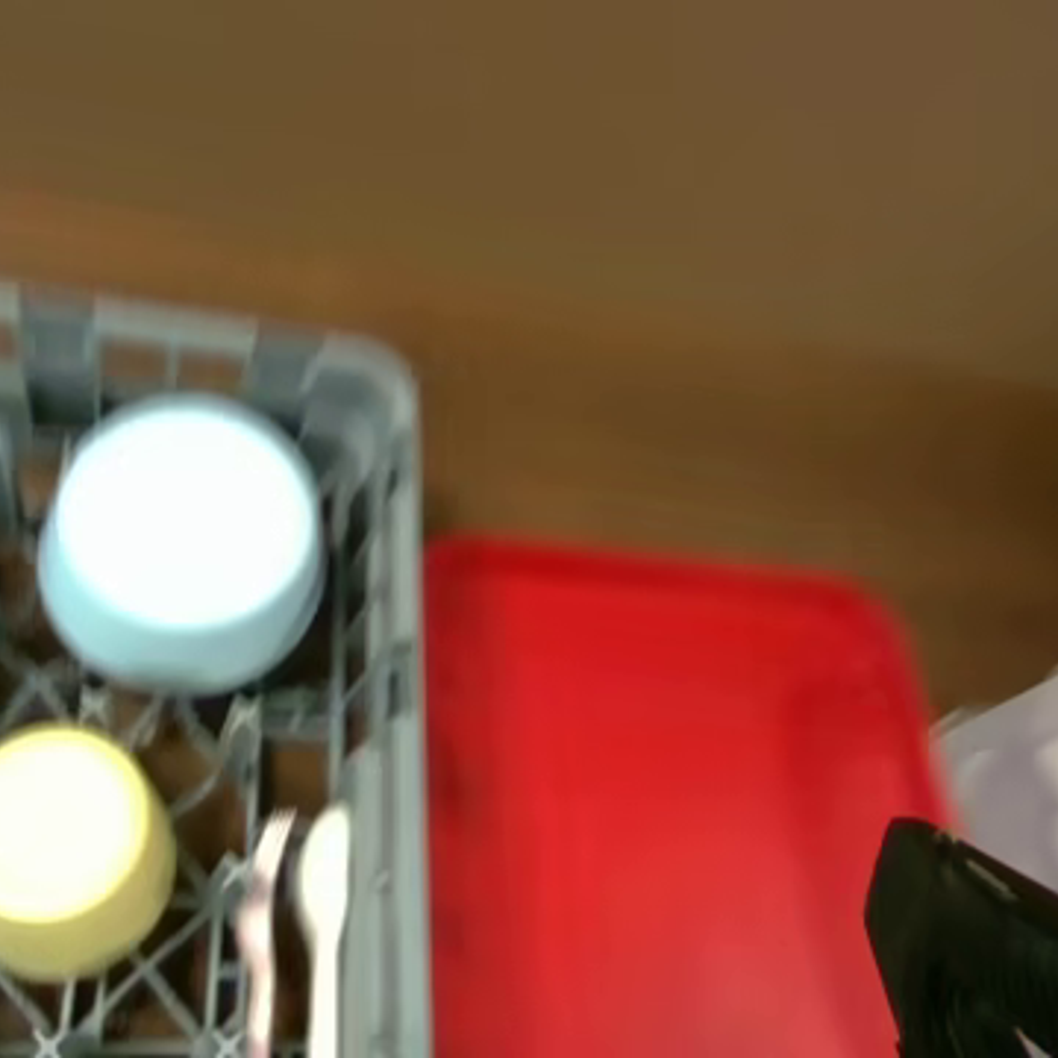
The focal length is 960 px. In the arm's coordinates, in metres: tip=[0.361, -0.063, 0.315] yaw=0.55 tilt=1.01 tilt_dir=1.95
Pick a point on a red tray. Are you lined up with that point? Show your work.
Red tray: pixel (677, 750)
Where the gripper would land if lowered straight down: (195, 1025)
Offset right in the image ~ 0.219 m
Offset up in the image ~ 0.126 m
Image right, in the arm's axes = (cos(yaw), sin(yaw)) = (cos(0.55), sin(0.55)) = (0.853, 0.523)
Image up, in the arm's axes = (-sin(yaw), cos(yaw)) = (-0.523, 0.853)
Move = offset right * image right + offset up * image up = 0.219 * (0.853, 0.523) + 0.126 * (-0.523, 0.853) = (0.121, 0.222) m
Target = tip + move = (0.361, -0.063) + (0.121, 0.222) = (0.482, 0.159) m
Length of the move = sqrt(0.121**2 + 0.222**2) = 0.253 m
Lined up (within 0.02 m)? 0.253 >= 0.02, so no
